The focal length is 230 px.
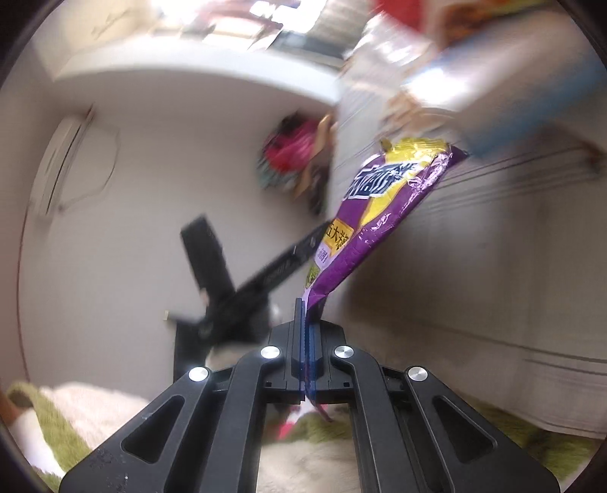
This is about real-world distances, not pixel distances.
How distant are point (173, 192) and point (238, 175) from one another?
452 millimetres

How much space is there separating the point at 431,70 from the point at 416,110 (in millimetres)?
60

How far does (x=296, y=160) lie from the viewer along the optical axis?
3.982 ft

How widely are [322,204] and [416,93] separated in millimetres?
1196

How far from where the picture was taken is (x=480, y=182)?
0.440 ft

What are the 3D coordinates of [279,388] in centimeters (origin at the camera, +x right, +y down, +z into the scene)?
(-1.1, 4.7, 6.8)

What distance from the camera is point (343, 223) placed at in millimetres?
109

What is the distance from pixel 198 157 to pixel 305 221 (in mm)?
856

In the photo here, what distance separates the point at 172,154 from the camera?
1283mm

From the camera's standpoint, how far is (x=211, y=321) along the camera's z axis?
0.653ft

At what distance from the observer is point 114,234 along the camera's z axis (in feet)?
3.607

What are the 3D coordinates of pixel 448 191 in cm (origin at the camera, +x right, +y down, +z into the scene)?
(11.4, -4.8, 16.6)

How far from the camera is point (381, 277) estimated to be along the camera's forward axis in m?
0.238

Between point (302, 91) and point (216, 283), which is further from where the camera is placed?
point (302, 91)

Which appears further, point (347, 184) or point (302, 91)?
point (302, 91)

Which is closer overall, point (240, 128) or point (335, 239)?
point (335, 239)

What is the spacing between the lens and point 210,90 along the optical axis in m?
1.015

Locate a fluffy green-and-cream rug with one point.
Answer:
[76,417]
